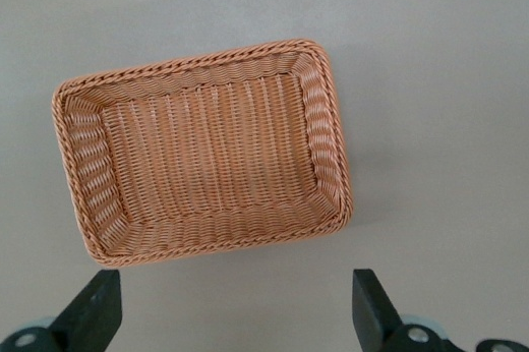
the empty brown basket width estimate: 0.24 metres
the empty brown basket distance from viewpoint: 0.49 metres
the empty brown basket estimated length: 0.34 metres
